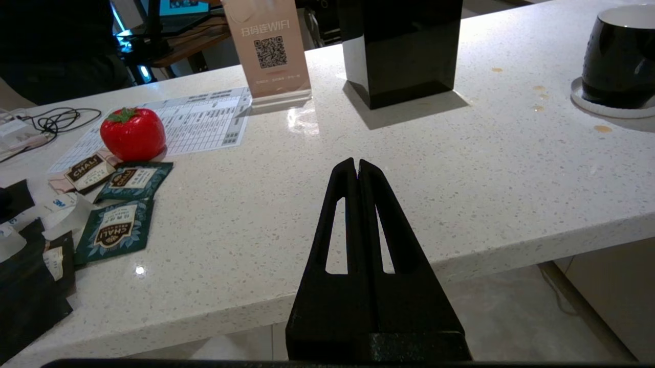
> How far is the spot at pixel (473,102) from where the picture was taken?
17.8 inches
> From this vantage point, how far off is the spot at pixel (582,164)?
13.1 inches
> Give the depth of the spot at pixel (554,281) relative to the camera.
45.5 inches
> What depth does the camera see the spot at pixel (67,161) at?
18.4 inches
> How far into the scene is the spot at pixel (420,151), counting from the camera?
15.3 inches
